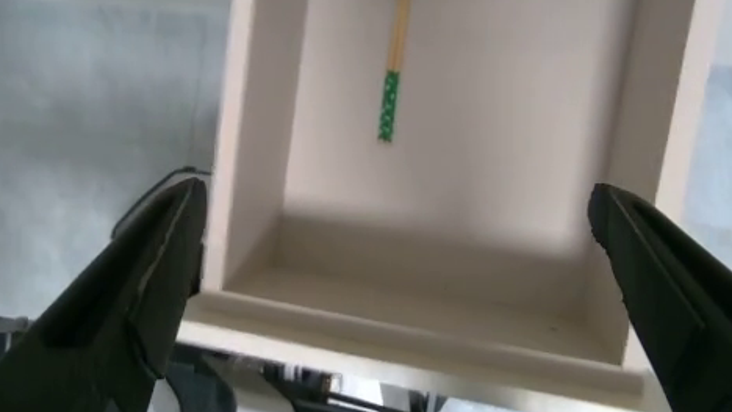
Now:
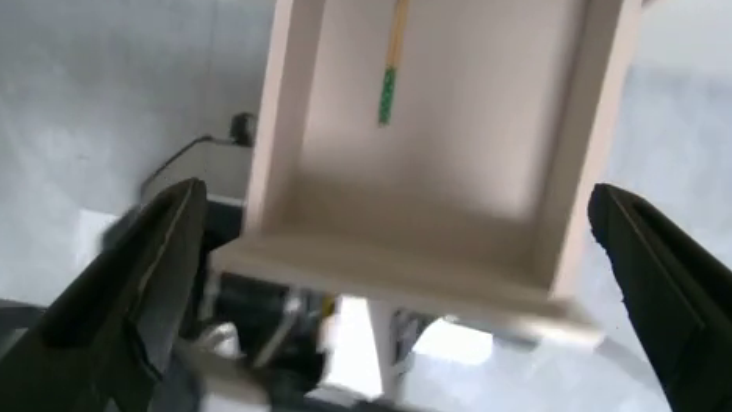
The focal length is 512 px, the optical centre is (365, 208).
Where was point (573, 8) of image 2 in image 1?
out of view
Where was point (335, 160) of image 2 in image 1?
[329, 190]
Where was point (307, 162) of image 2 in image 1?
[293, 197]
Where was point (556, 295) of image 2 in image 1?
[627, 365]
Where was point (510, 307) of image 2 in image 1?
[564, 385]
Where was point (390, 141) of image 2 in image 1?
[395, 162]
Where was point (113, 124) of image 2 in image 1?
[99, 160]
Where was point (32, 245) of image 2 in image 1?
[17, 295]
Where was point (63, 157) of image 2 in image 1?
[48, 198]
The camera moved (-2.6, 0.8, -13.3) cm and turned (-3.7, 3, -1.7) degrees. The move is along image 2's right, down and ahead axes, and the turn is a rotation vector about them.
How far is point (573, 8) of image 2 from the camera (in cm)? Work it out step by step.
Match in image 1: out of view, so can't triangulate
Estimated depth ≈ 59.2 cm
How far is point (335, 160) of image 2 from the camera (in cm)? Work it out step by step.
Match in image 1: (329, 190)
Lens distortion: small
Corrected for the turn = (329, 190) rotated by (3.7, -3, 1.7) degrees = (303, 155)
Parallax in x = 303 − 335 = -32 px
Pixels from centre = 303 − 365 = -62 px
Depth = (focal length × move right − pixels from centre × move ahead) ÷ parallax = (512 × (-2.6) − (-62) × (-13.3)) ÷ (-32) = (-1331.2 − 824.6) ÷ (-32) = -2155.8 ÷ (-32) = 67.4 cm
